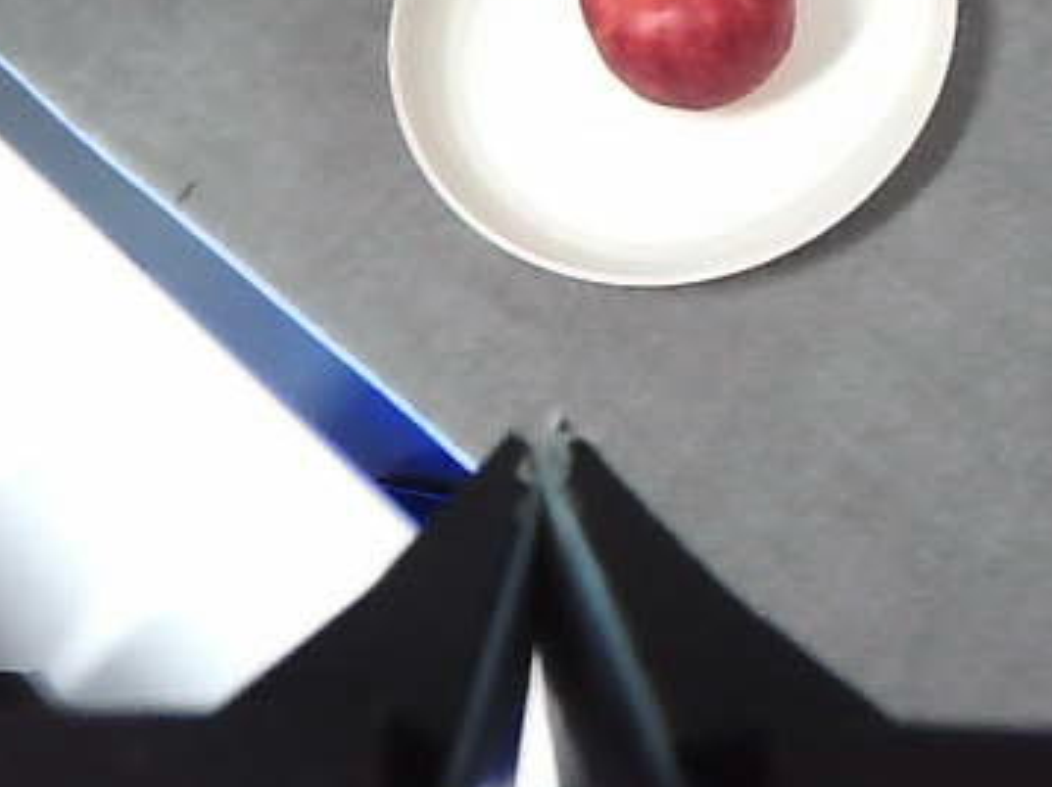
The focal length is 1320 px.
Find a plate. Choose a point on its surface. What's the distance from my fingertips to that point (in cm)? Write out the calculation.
Where the fingertips would meet: at (557, 462), depth ≈ 13.4 cm
Plate: at (603, 183), depth ≈ 47.1 cm
Ahead = object depth - fingertip depth = 47.1 - 13.4 = 33.7 cm
Right of the fingertips ≈ 1.6 cm
Down from the fingertips ≈ -3.4 cm
Straight-line distance = √(ahead² + right² + down²) = √(33.7² + 1.6² + (-3.4)²) = 33.9 cm
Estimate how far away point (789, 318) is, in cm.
44.5
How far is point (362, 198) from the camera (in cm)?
49.6
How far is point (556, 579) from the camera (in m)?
0.11
